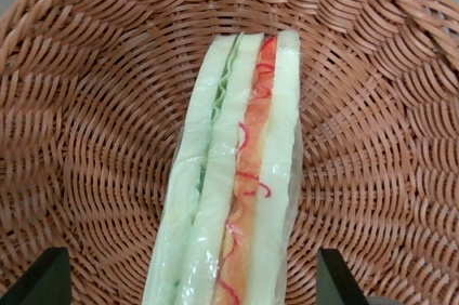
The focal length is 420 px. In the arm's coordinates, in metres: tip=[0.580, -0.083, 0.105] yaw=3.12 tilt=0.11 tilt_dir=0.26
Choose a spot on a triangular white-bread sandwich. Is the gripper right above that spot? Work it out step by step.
Triangular white-bread sandwich: at (225, 201)
Where the gripper would land: (197, 254)
Gap right in the image ≈ 0.011 m
Gap up in the image ≈ 0.018 m
Image right, in the arm's axes = (cos(yaw), sin(yaw)) = (cos(3.12), sin(3.12)) = (-1.000, 0.022)
Image up, in the arm's axes = (-sin(yaw), cos(yaw)) = (-0.022, -1.000)
Move = gap right × image right + gap up × image up = 0.011 × (-1.000, 0.022) + 0.018 × (-0.022, -1.000) = (-0.011, -0.018) m
Target = tip + move = (0.580, -0.083) + (-0.011, -0.018) = (0.569, -0.101) m
Length of the move = √((-0.011)² + (-0.018)²) = 0.021 m
Lined up (within 0.02 m)? 0.021 ≥ 0.02, so no
